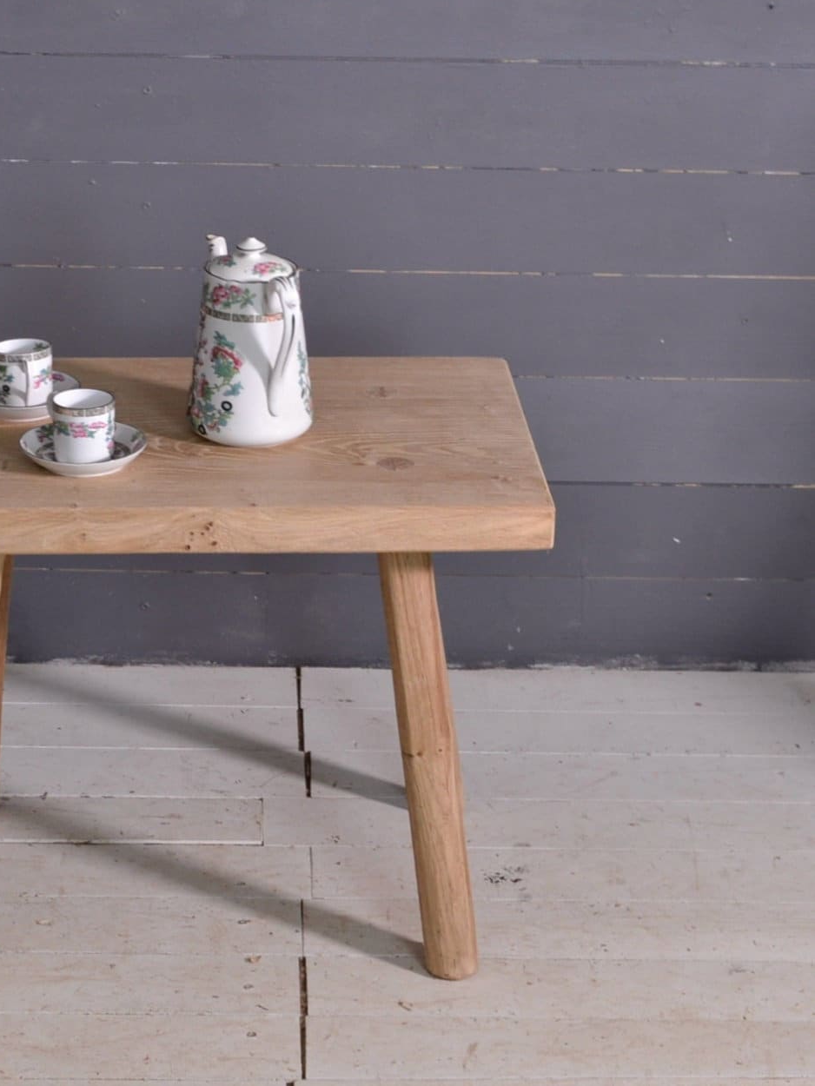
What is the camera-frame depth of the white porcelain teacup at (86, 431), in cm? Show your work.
Edge pixels: (79, 387), (79, 465)
Physical size parallel to the image plane ~ 7.1 cm
Size in pixels = 465 - 387 = 78 px
Focal length ~ 3350 px
Distance = focal length * physical size / size in pixels = 3350 * 7.1 / 78 = 304.9 cm
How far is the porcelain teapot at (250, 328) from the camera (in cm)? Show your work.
Edge pixels: (260, 240), (247, 448)
Physical size parallel to the image plane ~ 19.3 cm
Size in pixels = sqrt((260 - 247)**2 + (448 - 240)**2) = 208 px
Distance = focal length * physical size / size in pixels = 3350 * 19.3 / 208 = 310.8 cm
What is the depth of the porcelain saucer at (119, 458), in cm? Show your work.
Edge pixels: (20, 448), (145, 448)
Physical size parallel to the image plane ~ 11.6 cm
Size in pixels = 145 - 20 = 125 px
Distance = focal length * physical size / size in pixels = 3350 * 11.6 / 125 = 310.9 cm
